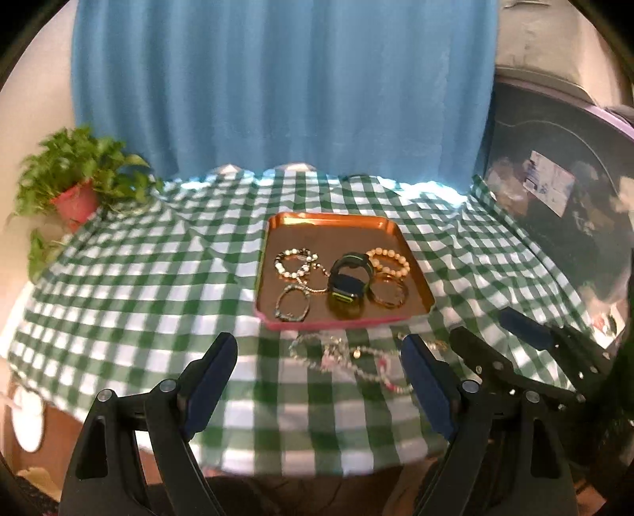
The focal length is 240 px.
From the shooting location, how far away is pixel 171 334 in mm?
273

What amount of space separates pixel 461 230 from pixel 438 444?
1.532ft

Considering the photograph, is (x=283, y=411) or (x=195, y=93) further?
(x=195, y=93)

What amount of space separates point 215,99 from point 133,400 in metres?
0.673

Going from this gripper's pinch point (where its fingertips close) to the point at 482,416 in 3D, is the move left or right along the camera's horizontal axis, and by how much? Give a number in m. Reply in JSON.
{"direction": "right", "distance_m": 0.053}

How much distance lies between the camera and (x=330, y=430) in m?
0.207

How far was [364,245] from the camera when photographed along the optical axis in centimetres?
43.4

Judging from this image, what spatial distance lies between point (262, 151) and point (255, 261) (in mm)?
350

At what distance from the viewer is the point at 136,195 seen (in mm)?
499

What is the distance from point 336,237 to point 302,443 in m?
0.342

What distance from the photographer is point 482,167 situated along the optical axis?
0.614m

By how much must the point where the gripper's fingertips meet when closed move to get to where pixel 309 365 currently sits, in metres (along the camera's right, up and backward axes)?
(-0.009, -0.075, -0.131)

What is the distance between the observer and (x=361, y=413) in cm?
22.1

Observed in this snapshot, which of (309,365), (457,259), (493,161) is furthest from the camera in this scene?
(493,161)

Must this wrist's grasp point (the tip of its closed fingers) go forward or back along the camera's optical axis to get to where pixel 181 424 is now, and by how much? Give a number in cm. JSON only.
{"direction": "back", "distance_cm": 7.3}

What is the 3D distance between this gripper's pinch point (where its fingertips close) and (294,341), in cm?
16.4

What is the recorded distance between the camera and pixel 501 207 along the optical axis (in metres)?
0.533

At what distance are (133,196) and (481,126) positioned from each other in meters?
0.952

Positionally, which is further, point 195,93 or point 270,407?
point 195,93

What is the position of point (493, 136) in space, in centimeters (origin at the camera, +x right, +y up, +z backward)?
(54.7, 40.9, -52.8)

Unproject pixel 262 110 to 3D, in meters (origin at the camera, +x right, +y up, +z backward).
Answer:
(-0.135, 0.381, -0.492)

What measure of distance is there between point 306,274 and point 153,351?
0.811 feet

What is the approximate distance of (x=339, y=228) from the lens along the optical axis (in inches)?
18.38

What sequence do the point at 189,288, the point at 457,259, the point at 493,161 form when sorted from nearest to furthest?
1. the point at 189,288
2. the point at 457,259
3. the point at 493,161

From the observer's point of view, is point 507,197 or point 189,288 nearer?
point 189,288

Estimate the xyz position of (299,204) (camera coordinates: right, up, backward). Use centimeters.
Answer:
(-3.9, 14.0, -52.1)

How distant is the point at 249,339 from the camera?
11.02 inches
